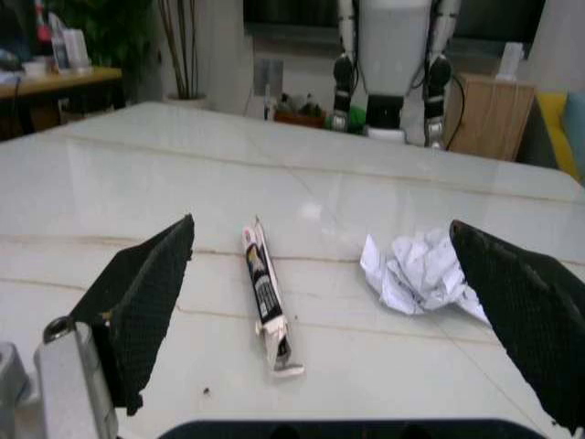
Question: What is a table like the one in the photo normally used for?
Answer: It is used as a flat surface for placing things on and working or eating at.

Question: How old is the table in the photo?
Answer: Can't tell from the photo.

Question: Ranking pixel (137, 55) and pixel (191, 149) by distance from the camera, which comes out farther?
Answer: pixel (137, 55)

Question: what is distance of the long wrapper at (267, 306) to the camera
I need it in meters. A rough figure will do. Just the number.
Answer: 0.30

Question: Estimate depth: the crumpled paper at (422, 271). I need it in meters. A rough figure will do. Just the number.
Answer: 0.35

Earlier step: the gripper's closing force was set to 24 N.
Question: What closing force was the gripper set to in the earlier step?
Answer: 24 N

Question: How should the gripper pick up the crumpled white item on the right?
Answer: Close the jaws gently around its bulky middle and lift it without tearing it.

